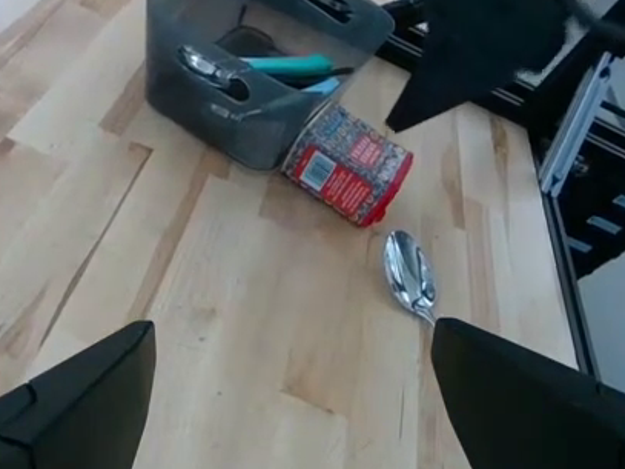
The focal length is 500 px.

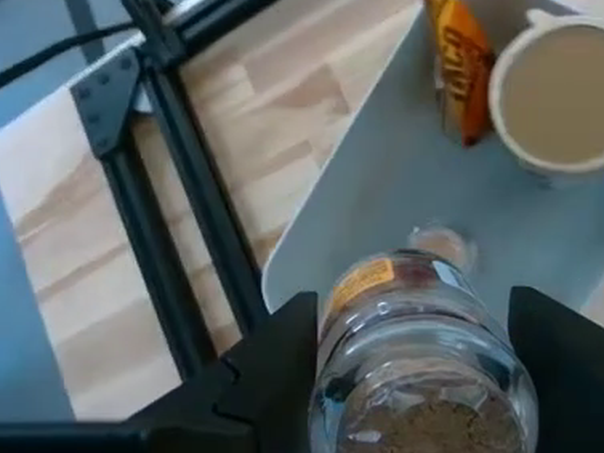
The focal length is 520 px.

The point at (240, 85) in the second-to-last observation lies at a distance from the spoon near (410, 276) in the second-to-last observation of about 18.1 cm.
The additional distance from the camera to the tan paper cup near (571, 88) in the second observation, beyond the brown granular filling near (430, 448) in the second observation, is 10.1 cm.
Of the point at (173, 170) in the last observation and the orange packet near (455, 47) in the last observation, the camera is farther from the point at (173, 170) in the last observation.
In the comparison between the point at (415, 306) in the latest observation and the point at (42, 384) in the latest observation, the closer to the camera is the point at (415, 306) in the latest observation.
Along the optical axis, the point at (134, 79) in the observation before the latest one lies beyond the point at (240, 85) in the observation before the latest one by 5.1 cm.
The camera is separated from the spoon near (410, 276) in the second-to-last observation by 37.1 cm.
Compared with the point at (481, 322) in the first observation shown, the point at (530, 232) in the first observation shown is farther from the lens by 10.3 cm.
